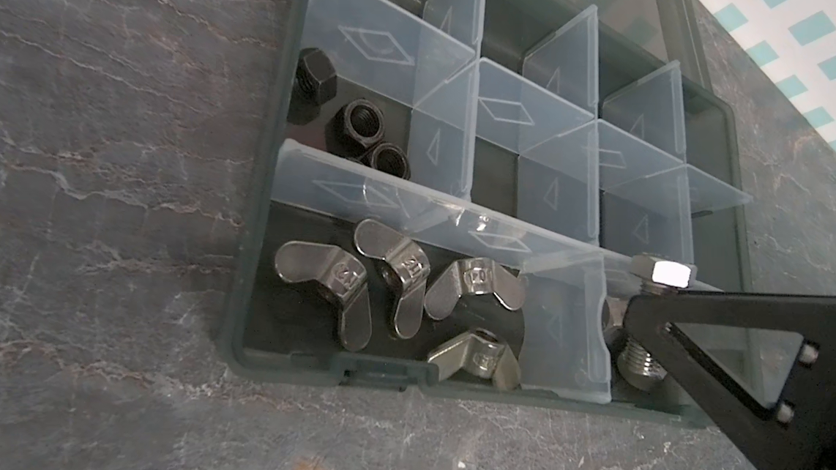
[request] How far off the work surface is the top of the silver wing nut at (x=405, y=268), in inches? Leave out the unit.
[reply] 0.8
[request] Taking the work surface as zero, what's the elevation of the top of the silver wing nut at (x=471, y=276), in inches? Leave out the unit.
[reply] 0.7
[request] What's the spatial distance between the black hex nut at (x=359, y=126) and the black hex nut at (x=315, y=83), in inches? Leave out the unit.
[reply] 1.1
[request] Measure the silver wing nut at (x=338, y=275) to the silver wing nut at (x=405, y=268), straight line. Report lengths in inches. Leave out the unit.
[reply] 1.2
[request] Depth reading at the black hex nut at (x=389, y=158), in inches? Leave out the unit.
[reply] 9.1
